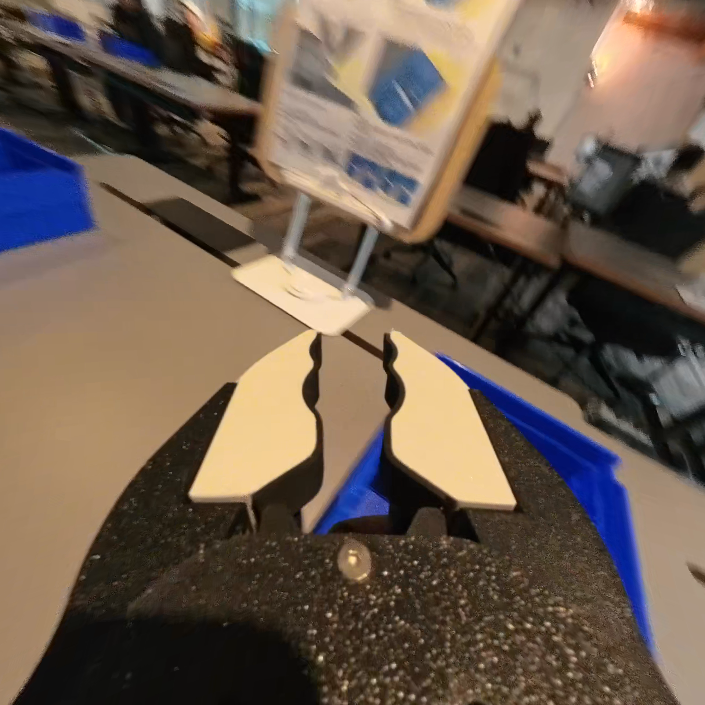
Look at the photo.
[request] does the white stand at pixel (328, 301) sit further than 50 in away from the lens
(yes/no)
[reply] no
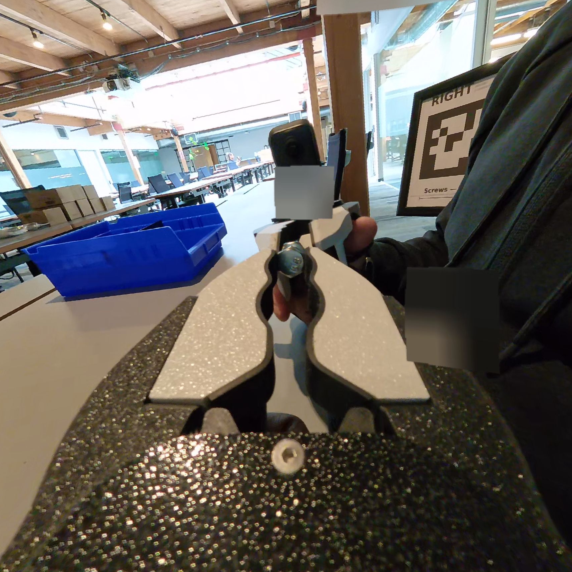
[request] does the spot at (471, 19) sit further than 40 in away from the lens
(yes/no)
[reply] yes
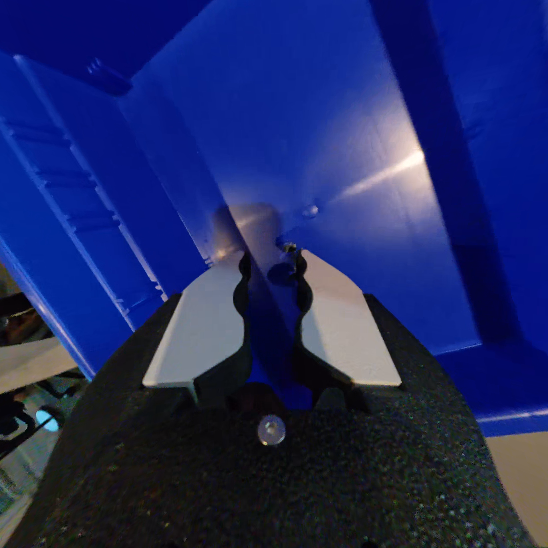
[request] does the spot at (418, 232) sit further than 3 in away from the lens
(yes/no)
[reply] yes
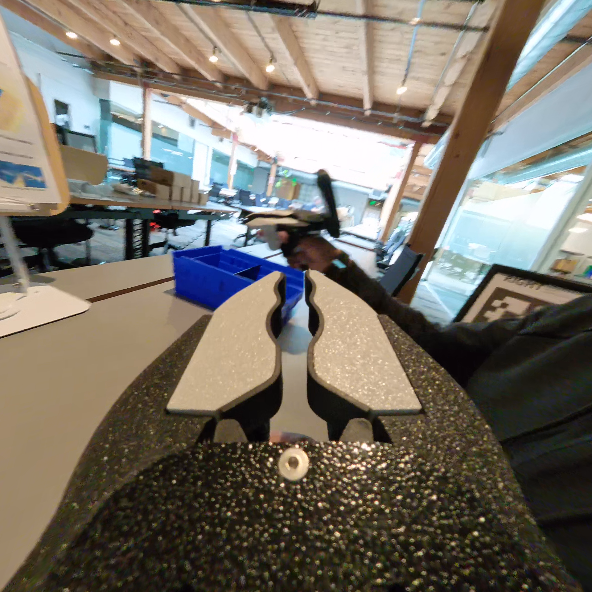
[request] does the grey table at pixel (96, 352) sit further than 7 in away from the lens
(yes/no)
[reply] yes
